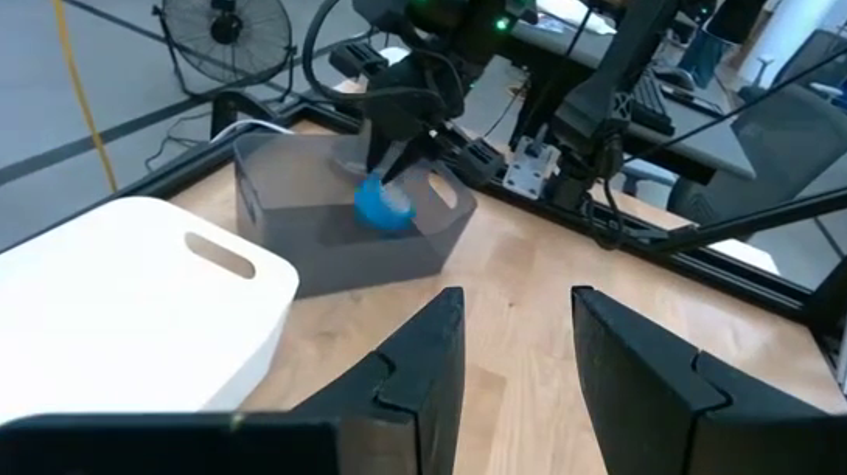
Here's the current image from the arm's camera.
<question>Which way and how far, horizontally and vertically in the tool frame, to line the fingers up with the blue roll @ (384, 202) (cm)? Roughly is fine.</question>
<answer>The gripper should go 10 centimetres to the left and 10 centimetres down.</answer>
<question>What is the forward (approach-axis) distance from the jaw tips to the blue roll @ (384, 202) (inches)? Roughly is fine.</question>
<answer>15 inches or so.</answer>
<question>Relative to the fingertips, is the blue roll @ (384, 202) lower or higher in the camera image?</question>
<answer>In the camera image, the blue roll @ (384, 202) appears higher than the fingertips.</answer>
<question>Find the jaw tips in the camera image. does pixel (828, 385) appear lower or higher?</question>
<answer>In the camera image, pixel (828, 385) appears lower than the jaw tips.</answer>
